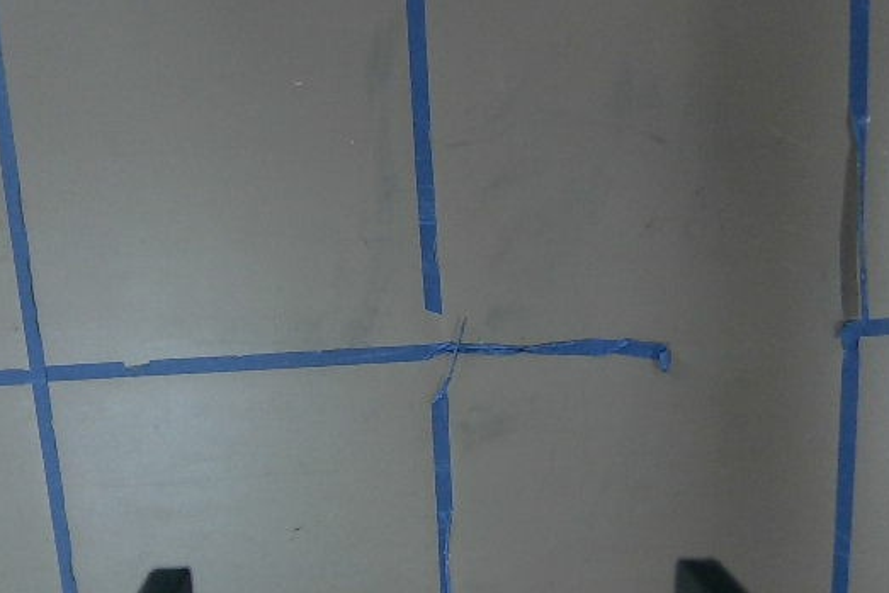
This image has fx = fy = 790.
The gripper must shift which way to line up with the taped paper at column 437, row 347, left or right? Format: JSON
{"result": "right"}
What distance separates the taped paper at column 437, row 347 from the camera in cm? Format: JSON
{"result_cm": 46.6}
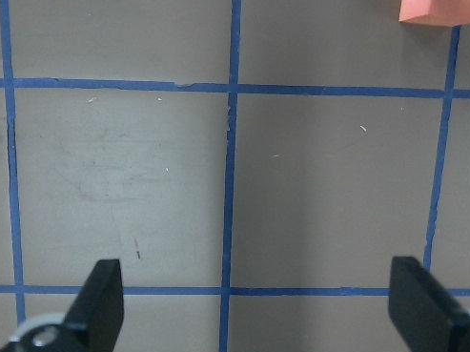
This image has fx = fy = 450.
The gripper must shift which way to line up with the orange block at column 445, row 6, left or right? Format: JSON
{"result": "right"}
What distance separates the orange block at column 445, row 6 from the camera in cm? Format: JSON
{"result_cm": 41.7}
